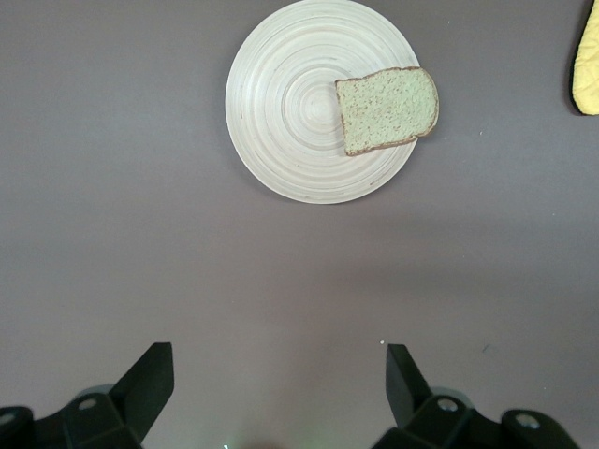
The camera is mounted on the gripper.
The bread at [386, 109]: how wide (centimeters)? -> Just about 14.2 cm.
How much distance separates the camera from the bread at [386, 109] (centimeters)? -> Maybe 53.9 cm.
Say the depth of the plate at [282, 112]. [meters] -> 0.579 m.
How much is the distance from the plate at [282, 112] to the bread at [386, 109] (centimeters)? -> Looks like 16.2 cm.
